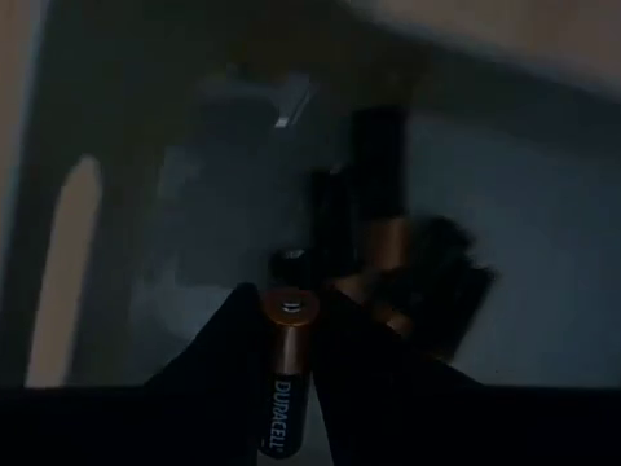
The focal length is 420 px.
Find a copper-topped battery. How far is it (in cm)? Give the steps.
Pixel: (289, 303)
Endpoints: (290, 288), (290, 374)
Span in pixels = 374 - 288 = 86 px
Real span ≈ 1.9 cm
Depth = focal length · real span / span in pixels = 420 · 1.9 / 86 = 9.3 cm
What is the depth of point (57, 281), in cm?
14.5
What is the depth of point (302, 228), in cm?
14.6
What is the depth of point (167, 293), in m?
0.148
